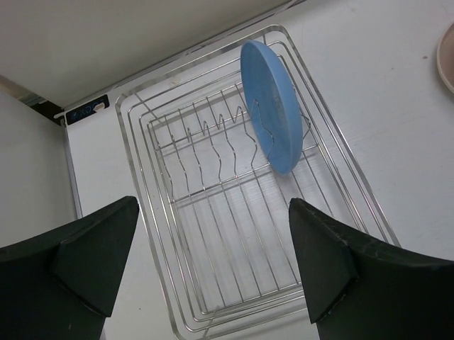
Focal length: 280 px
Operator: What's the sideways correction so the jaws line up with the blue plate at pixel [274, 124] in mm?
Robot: 88 mm to the right
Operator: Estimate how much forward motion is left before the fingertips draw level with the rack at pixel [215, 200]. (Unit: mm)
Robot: 199 mm
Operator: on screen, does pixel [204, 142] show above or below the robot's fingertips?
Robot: above
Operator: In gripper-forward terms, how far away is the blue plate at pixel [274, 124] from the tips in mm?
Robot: 257 mm
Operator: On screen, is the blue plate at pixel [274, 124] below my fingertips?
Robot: no
